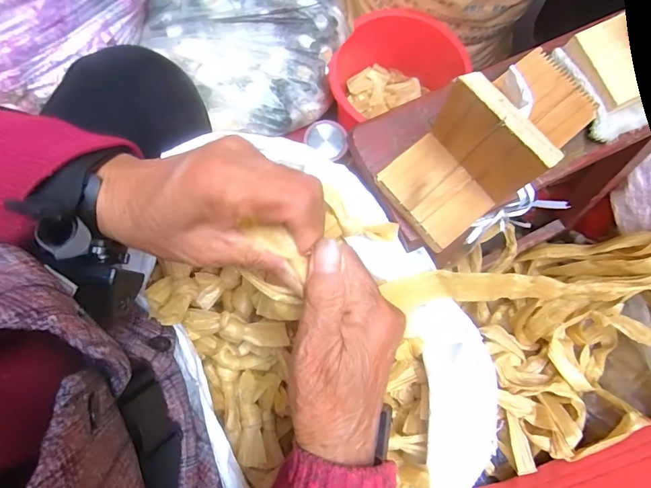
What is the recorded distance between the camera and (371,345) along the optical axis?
21.0 centimetres

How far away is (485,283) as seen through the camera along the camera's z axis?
0.398 m

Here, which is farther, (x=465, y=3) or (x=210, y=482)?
(x=465, y=3)

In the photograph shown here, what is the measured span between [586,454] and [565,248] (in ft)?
0.938

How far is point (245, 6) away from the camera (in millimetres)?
674

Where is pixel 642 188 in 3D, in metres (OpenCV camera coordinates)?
(0.401, -0.070, 0.519)

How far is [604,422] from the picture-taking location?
0.619 metres

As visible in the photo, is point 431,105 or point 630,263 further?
point 630,263

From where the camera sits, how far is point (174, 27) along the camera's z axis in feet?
2.064

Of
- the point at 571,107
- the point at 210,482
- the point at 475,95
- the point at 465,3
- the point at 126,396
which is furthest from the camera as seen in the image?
the point at 465,3

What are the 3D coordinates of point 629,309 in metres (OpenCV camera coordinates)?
(0.469, 0.101, 0.635)

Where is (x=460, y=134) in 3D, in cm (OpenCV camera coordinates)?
(10.3, -8.4, 31.3)

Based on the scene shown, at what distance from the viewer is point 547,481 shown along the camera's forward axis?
1.914 feet

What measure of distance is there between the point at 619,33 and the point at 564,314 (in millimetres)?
384

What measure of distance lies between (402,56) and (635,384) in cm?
65.9

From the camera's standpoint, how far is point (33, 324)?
15.2cm

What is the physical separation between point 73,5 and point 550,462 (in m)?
0.903

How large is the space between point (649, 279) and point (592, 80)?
14.01 inches

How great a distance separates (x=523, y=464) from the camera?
599 millimetres

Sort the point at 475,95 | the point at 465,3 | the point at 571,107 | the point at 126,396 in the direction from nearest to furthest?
the point at 126,396 < the point at 475,95 < the point at 571,107 < the point at 465,3

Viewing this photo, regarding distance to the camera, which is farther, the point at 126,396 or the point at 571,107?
the point at 571,107

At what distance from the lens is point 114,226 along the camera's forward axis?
21.3 cm

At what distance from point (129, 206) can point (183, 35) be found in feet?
1.726
